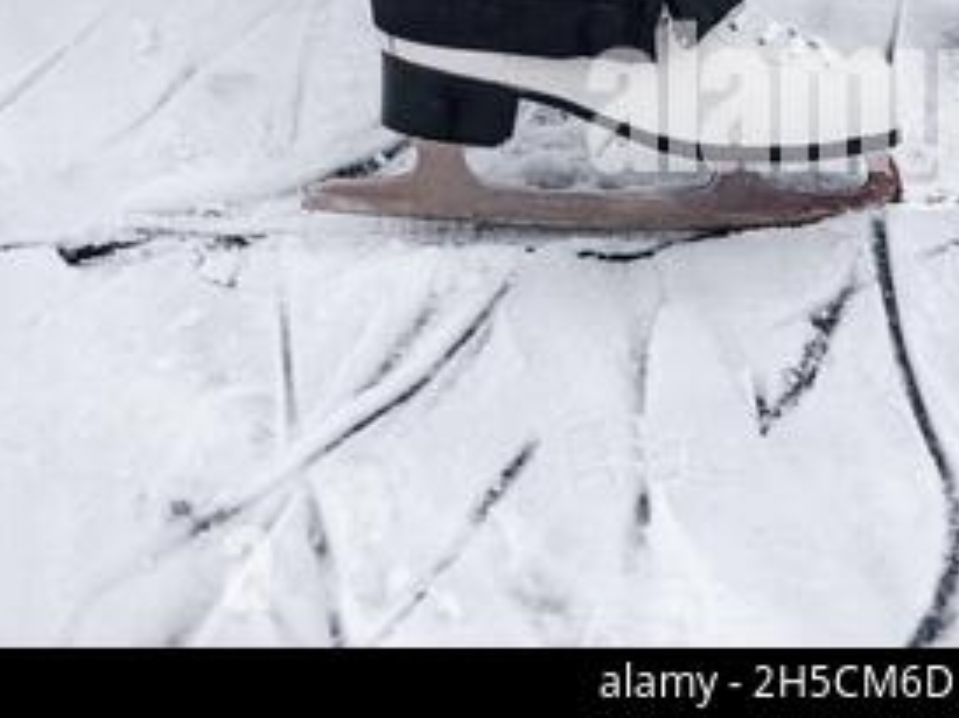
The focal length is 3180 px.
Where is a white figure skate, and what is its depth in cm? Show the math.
Location: (645, 106)
Endpoints: (309, 197), (890, 120)
Apparent size = √((890 - 309)² + (197 - 120)²) = 586 px
True size ≈ 29.3 cm
Depth = focal length × true size / apparent size = 3180 × 29.3 / 586 = 159.0 cm
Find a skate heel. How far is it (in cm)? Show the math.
Location: (446, 106)
Endpoints: (386, 89), (512, 124)
Apparent size = √((512 - 386)² + (124 - 89)²) = 131 px
True size ≈ 6.3 cm
Depth = focal length × true size / apparent size = 3180 × 6.3 / 131 = 152.9 cm
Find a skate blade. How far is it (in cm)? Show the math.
Location: (593, 208)
Endpoints: (306, 201), (894, 201)
Apparent size = 894 - 306 = 588 px
True size ≈ 30.0 cm
Depth = focal length × true size / apparent size = 3180 × 30.0 / 588 = 162.2 cm
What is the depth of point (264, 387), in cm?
153.2
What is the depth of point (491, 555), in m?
1.459
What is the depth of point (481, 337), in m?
1.567
